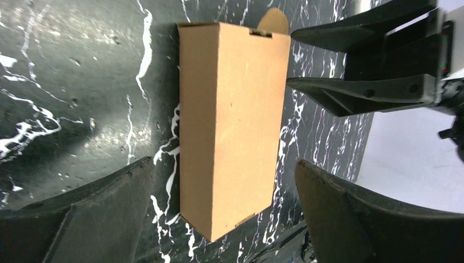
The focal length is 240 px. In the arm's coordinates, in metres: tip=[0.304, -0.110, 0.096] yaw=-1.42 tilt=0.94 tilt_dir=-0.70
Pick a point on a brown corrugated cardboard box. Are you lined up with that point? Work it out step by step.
Brown corrugated cardboard box: pixel (234, 56)
Going straight down, the gripper lands at: (157, 133)
Offset right in the picture ≈ 0.037 m
Offset up in the picture ≈ 0.063 m
Picture right, in the arm's axes = (cos(yaw), sin(yaw)) = (cos(-1.42), sin(-1.42)) = (0.150, -0.989)
Picture up, in the arm's axes = (-sin(yaw), cos(yaw)) = (0.989, 0.150)
Move = offset right × picture right + offset up × picture up = 0.037 × (0.150, -0.989) + 0.063 × (0.989, 0.150) = (0.068, -0.027) m
Target = tip + move = (0.304, -0.110) + (0.068, -0.027) = (0.372, -0.137) m
Distance to move = √(0.068² + (-0.027)²) = 0.073 m
Lined up (within 0.02 m)? 0.073 ≥ 0.02, so no
